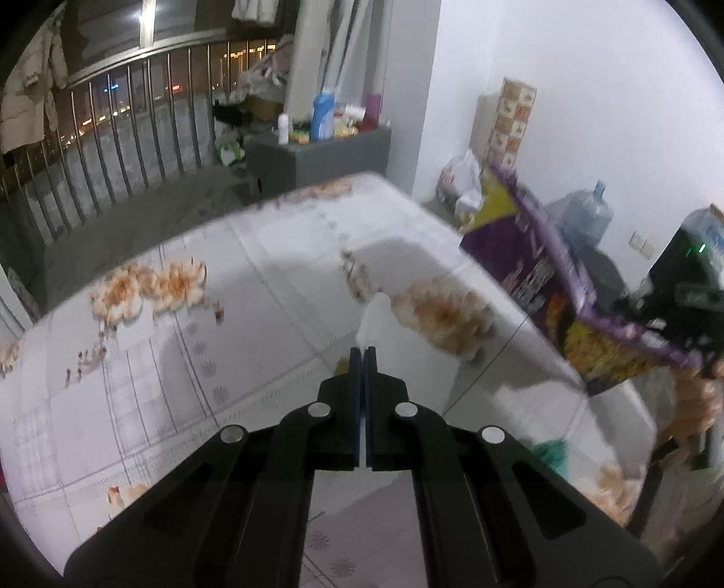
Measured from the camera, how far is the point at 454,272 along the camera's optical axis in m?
0.301

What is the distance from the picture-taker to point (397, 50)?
945 millimetres

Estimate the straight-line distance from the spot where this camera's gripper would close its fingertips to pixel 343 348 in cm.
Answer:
9.3

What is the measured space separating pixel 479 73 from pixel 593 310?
5.215ft

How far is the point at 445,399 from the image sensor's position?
19.4cm

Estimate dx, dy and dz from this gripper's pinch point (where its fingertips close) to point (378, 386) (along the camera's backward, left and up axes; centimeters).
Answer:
(4.1, -0.5, 0.2)

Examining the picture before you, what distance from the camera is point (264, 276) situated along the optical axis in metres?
0.270

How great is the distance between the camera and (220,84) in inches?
56.85

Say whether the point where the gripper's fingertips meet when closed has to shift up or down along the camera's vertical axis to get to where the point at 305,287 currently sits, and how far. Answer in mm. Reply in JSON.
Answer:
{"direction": "up", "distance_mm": 36}

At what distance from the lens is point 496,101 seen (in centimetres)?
119.9

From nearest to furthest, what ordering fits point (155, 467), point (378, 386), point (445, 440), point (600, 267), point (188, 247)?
point (445, 440), point (378, 386), point (155, 467), point (188, 247), point (600, 267)

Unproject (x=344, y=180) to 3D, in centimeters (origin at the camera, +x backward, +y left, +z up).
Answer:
(-42.0, 3.1, 17.1)

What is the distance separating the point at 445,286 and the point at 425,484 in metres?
0.249

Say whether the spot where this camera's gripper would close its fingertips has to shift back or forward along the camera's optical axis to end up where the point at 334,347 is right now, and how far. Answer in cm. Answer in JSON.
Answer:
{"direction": "forward", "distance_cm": 9.1}

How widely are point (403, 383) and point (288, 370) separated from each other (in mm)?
134

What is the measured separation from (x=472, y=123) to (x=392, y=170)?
60.4 centimetres

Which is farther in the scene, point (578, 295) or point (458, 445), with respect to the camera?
point (578, 295)

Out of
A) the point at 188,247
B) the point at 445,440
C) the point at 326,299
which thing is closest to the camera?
the point at 445,440

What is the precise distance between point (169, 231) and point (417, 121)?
1358 mm

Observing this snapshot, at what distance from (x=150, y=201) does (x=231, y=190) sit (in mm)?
662

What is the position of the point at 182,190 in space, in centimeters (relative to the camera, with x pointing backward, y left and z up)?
(-150.4, 121.6, 65.8)

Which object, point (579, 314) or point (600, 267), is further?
point (600, 267)

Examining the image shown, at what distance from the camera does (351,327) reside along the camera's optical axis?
23.6 cm

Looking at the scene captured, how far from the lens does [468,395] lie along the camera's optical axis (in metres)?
0.197

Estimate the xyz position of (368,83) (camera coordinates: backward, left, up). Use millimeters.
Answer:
(-1157, -25, 1057)

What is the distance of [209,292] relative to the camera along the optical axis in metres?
0.248

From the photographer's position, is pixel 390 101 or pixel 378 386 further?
pixel 390 101
